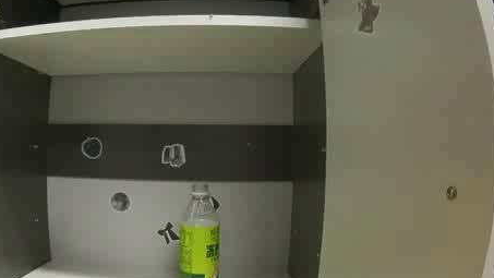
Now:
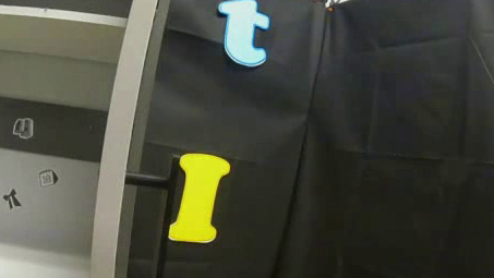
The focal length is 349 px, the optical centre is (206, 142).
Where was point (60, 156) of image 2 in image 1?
[221, 180]
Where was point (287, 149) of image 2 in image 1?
hidden
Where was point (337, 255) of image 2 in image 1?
hidden
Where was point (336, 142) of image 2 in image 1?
hidden
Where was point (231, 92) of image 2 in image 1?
hidden
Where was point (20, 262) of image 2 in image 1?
out of view
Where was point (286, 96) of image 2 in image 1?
hidden
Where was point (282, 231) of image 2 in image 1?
hidden
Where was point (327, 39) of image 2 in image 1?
hidden
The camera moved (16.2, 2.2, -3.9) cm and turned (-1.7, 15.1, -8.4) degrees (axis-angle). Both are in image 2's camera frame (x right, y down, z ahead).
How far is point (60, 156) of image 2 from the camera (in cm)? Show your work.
In image 1: (221, 180)
Lens distortion: too large to triangulate
Depth ≈ 75.0 cm
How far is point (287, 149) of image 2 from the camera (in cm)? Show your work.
In image 1: hidden, so can't triangulate
Depth ≈ 123.8 cm
